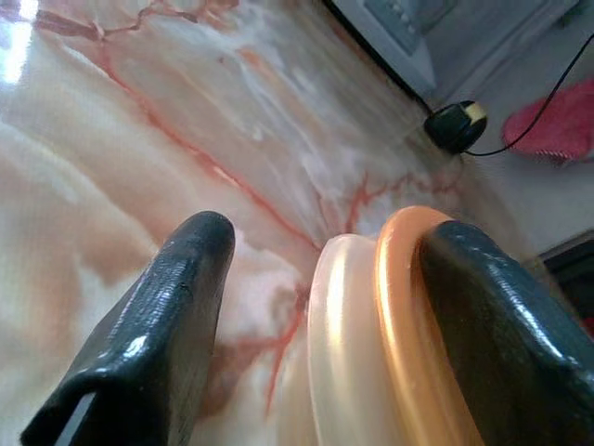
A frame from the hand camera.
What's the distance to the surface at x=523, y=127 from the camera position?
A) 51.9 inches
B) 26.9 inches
B
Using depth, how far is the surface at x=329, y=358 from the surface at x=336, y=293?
0.7 inches
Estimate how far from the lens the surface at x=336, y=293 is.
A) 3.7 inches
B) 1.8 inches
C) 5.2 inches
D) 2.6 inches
A
